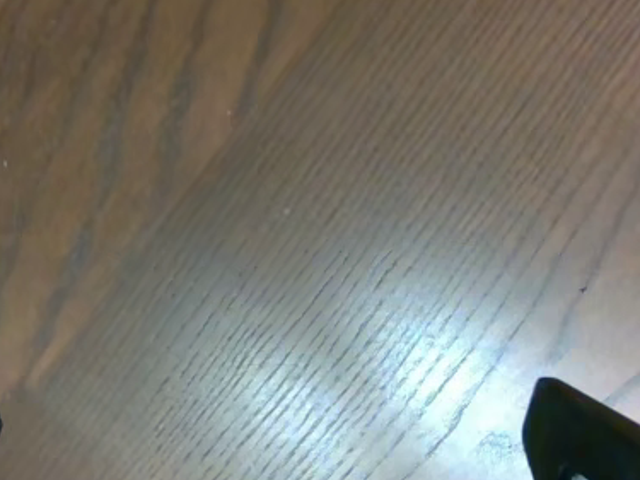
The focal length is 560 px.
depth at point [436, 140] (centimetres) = 22.5
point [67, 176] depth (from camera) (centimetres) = 20.2
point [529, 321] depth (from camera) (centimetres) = 25.7
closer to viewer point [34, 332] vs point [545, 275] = point [34, 332]
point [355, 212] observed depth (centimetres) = 22.7
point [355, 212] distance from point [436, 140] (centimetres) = 4.2
